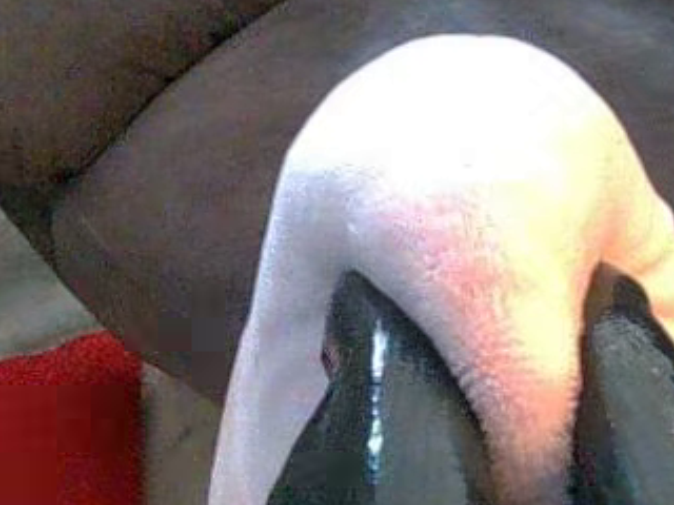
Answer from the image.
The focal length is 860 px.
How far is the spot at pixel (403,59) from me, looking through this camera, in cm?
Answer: 9.9
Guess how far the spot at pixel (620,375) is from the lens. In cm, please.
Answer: 6.5
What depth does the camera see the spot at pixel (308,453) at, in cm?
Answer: 6.3
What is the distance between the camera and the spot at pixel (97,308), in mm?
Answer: 737
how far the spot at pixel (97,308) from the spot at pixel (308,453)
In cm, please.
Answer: 70.4
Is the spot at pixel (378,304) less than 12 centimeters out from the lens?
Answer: Yes.
